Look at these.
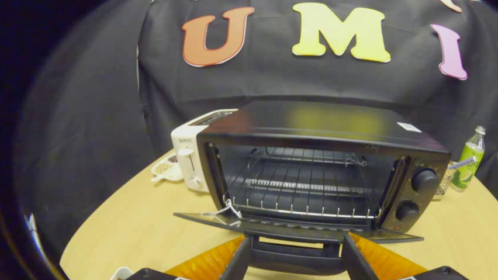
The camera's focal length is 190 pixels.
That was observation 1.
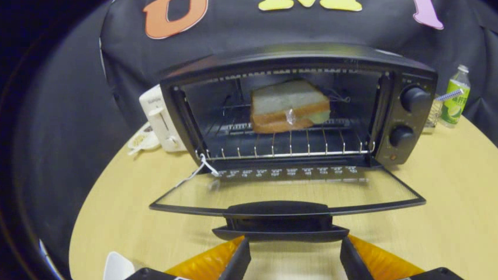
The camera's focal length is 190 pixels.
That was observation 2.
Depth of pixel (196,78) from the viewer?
0.195 m
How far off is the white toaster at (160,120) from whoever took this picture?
0.329 m
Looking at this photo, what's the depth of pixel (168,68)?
0.593 m
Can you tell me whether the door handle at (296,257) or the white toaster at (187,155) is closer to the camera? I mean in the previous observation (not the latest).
the door handle
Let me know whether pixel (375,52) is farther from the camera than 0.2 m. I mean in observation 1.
yes
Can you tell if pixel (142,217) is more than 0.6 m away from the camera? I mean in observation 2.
no
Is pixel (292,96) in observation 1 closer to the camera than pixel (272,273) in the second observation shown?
no
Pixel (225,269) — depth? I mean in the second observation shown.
0.088 m
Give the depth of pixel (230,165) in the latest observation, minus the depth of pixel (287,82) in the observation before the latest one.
-0.300 m
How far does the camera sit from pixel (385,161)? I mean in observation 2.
0.225 m
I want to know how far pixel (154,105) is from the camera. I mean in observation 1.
0.764 m
